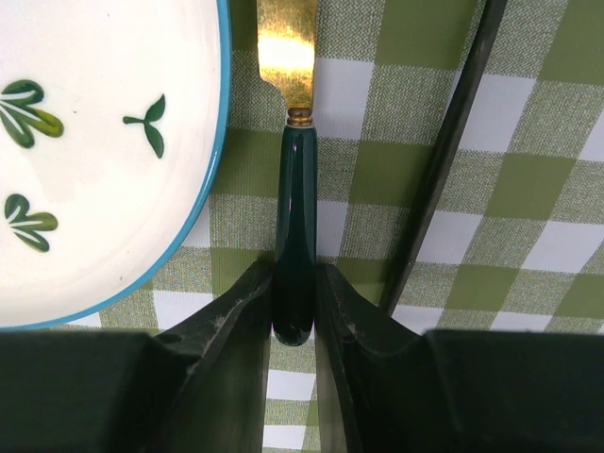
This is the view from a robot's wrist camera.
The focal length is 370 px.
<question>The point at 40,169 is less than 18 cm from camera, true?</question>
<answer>Yes.</answer>
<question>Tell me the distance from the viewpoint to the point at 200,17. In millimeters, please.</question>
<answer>The depth is 90 mm.</answer>
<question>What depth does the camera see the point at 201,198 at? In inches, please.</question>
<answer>I'd say 4 in.</answer>
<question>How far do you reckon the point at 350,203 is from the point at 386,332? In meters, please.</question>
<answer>That's roughly 0.06 m.</answer>
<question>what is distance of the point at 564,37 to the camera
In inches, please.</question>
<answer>I'd estimate 4 in.</answer>
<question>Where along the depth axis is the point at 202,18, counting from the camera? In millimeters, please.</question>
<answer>Depth: 90 mm.</answer>
